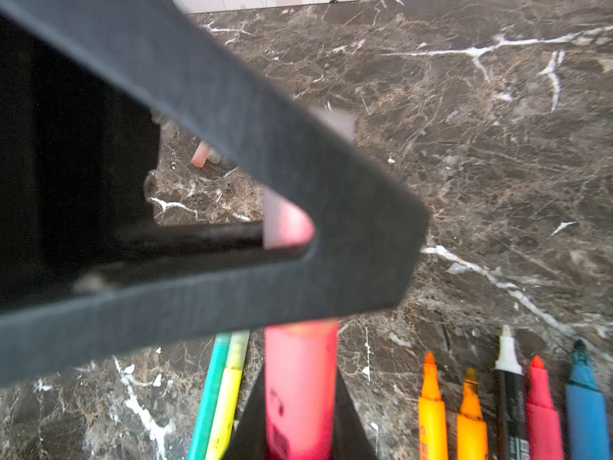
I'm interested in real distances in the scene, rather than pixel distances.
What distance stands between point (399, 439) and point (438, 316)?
81 mm

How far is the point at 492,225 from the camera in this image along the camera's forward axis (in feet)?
0.682

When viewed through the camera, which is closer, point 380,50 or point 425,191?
point 425,191

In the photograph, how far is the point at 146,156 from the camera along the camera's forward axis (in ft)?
0.213

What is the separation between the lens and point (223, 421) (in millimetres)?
197

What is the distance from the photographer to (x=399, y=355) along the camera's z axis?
19.1 cm

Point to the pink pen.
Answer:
[300, 406]

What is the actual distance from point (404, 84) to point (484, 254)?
0.192 metres

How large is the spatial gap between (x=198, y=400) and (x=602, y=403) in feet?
0.883

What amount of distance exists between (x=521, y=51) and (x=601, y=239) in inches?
7.47

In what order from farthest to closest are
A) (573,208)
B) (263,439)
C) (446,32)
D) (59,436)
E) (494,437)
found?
(446,32) → (59,436) → (573,208) → (494,437) → (263,439)

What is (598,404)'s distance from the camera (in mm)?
144

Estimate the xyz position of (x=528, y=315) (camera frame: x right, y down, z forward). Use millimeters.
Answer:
(150, 54, 180)

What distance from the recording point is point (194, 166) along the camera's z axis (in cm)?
33.9

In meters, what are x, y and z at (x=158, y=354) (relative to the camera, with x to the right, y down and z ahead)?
(-0.145, 0.114, 0.248)

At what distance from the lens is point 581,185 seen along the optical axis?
0.201 meters

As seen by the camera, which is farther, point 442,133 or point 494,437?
point 442,133

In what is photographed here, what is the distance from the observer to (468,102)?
0.258m
